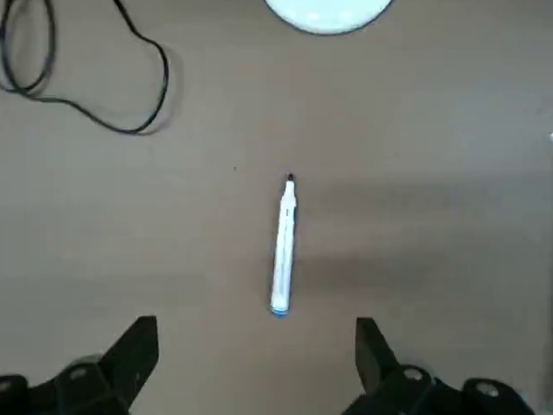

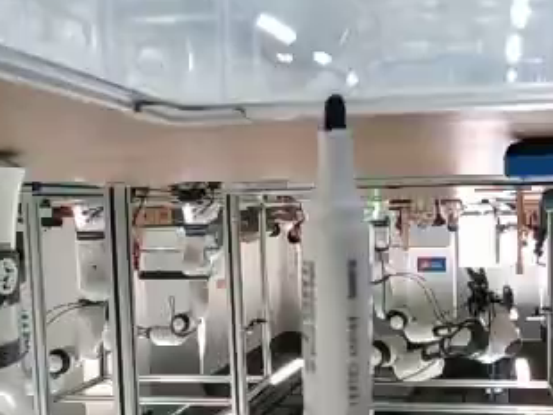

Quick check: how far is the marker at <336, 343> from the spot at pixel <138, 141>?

about 50.5 cm

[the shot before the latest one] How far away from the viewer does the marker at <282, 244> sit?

about 32.6 cm

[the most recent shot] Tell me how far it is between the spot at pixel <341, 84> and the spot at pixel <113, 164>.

about 71.1 cm

